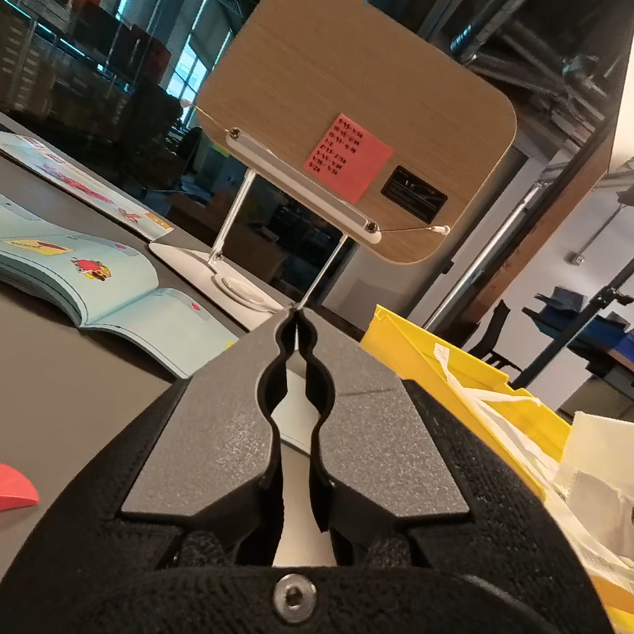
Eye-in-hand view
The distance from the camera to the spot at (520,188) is 395.9 centimetres.
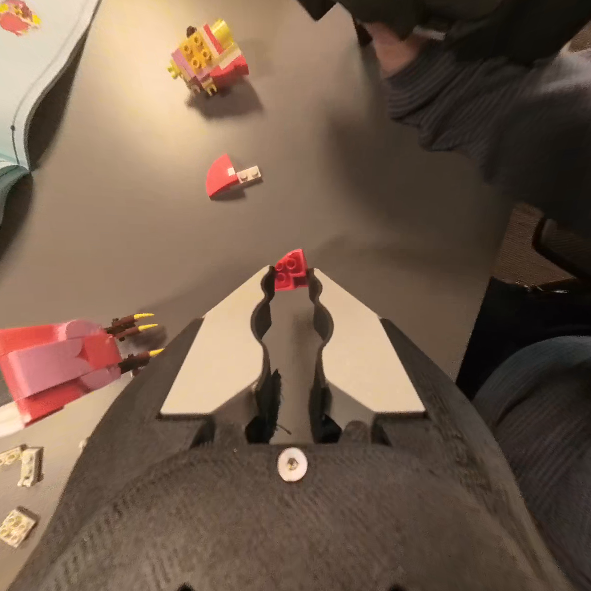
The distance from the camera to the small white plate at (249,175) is 17.6 centimetres.
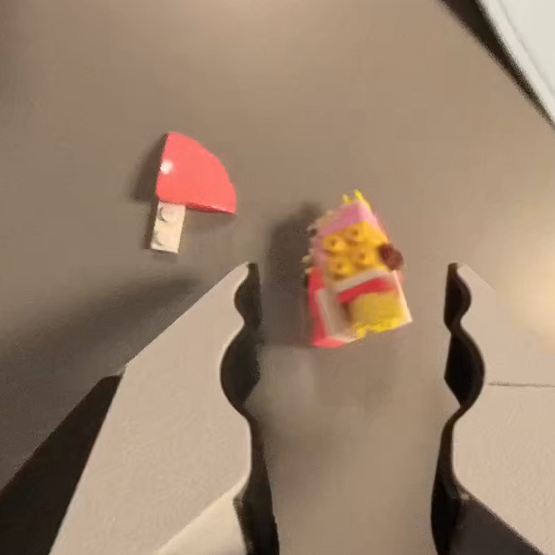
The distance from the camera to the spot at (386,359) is 17.2 centimetres.
